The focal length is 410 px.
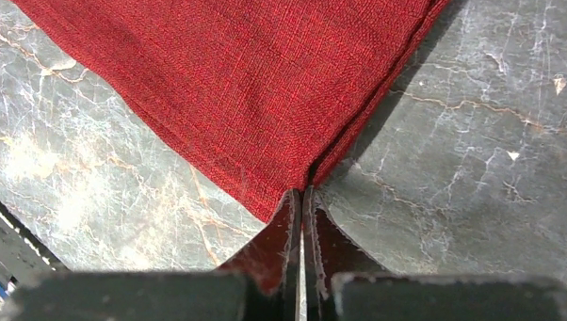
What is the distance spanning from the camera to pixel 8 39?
0.245 meters

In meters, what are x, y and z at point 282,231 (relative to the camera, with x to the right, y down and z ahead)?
(0.000, 0.018, 0.102)

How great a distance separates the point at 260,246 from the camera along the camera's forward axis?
0.093m

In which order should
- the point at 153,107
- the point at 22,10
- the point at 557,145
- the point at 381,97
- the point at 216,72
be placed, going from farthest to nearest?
the point at 22,10
the point at 153,107
the point at 216,72
the point at 381,97
the point at 557,145

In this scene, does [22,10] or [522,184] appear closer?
[522,184]

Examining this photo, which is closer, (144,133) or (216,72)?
(216,72)

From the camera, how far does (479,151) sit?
127mm

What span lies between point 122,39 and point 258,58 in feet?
0.243

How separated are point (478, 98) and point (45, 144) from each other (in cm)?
23.7

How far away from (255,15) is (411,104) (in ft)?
0.218

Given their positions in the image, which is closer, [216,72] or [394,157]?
[394,157]

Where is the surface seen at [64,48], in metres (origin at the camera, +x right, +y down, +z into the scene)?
(-0.112, -0.057, 0.213)

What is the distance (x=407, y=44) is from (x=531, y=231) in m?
0.071

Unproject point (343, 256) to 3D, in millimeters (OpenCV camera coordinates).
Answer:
(13, 20, 86)

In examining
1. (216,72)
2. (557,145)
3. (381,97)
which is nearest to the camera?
(557,145)

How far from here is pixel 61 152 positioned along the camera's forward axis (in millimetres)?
241

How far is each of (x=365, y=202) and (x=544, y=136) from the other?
6.3 centimetres

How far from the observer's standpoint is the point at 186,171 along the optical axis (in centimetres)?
19.4

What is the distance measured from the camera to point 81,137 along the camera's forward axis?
22.9cm

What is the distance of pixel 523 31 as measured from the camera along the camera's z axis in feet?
0.376

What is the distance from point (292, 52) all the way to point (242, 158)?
0.158 ft

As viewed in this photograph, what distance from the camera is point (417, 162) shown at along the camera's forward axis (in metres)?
0.138

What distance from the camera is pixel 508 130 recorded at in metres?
0.122
